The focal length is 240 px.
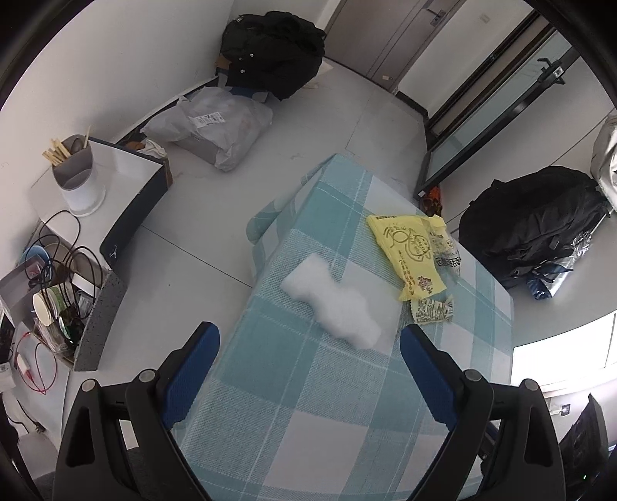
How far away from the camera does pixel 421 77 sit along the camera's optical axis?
58.45 inches

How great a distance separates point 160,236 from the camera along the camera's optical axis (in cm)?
56.4

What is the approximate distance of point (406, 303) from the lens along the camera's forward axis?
0.761ft

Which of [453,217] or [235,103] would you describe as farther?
[453,217]

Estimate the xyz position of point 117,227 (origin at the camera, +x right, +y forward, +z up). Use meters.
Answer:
(-0.365, 0.345, 0.067)

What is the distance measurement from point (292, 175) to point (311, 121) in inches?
16.37

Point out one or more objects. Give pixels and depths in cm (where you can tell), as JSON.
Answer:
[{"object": "counter", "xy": [309, 385], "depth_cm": 16.8}, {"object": "overexposed window", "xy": [571, 355]}]

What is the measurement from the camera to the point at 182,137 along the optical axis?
0.594 m

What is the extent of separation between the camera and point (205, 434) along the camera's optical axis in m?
0.124

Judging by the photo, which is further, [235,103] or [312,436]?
[235,103]

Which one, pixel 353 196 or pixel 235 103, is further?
pixel 235 103

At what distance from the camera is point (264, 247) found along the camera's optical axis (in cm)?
45.2

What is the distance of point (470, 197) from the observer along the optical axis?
79.0cm

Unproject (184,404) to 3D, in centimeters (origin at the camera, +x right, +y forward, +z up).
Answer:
(-4.5, 6.6, -5.2)

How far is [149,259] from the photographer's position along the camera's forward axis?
531 mm

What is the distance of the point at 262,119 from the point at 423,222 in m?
0.764

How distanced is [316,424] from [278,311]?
9.8 cm

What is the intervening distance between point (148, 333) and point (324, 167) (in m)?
0.541
